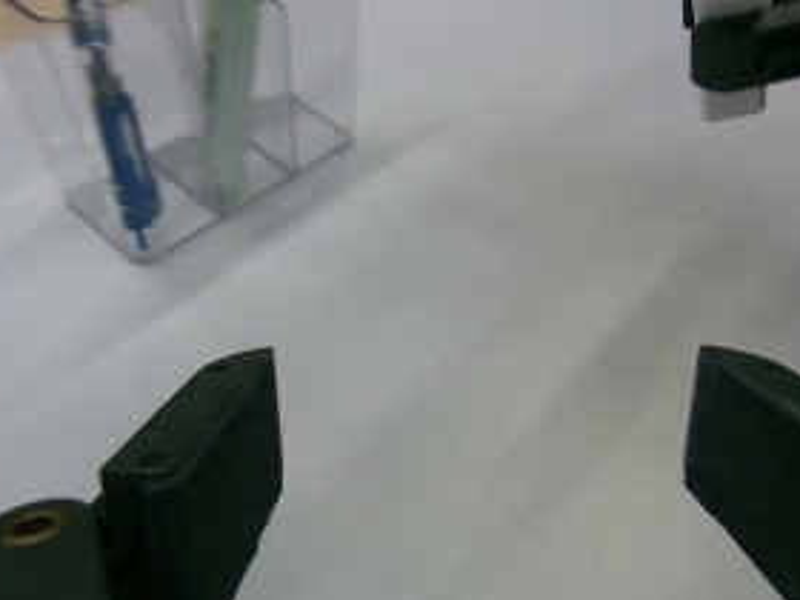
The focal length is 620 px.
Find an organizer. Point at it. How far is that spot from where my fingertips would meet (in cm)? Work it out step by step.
Where the fingertips would meet: pixel (489, 384), depth ≈ 11.4 cm
Organizer: pixel (187, 104), depth ≈ 21.9 cm
Ahead = object depth - fingertip depth = 21.9 - 11.4 = 10.5 cm
Right of the fingertips ≈ -9.8 cm
Down from the fingertips ≈ -9.2 cm
Total distance = √(ahead² + right² + down²) = √(10.5² + (-9.8)² + (-9.2)²) = 17.1 cm
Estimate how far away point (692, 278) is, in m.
0.287
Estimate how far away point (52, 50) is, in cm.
17.5
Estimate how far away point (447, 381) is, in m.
0.237
